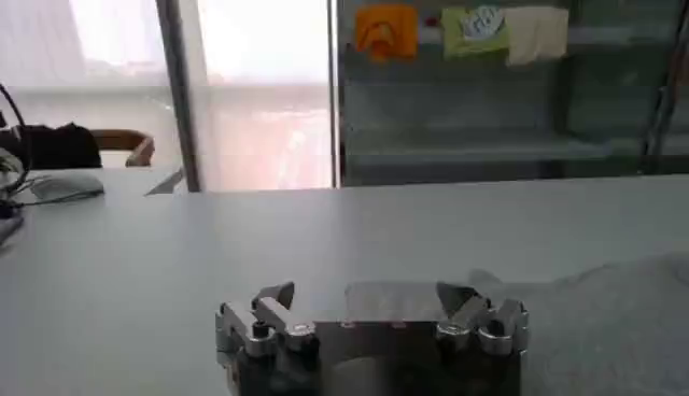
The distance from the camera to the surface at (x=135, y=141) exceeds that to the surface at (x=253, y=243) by 43.1 inches.
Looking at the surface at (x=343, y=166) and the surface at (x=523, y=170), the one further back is the surface at (x=523, y=170).
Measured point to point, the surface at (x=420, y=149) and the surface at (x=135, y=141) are 47.3 inches apart.
